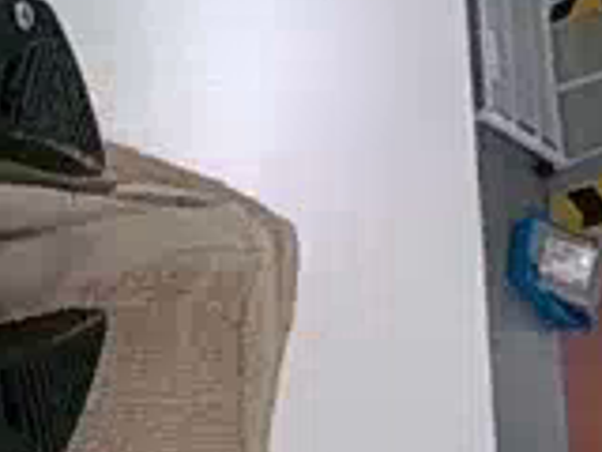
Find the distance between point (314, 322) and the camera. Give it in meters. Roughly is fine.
Approximately 0.3 metres
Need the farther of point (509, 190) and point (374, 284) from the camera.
Point (509, 190)
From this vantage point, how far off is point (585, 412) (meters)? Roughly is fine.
Approximately 2.2 metres
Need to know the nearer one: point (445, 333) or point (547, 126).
Point (445, 333)
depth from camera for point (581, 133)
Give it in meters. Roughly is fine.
Approximately 2.2 metres
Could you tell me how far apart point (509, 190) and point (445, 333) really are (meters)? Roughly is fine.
Approximately 1.8 metres
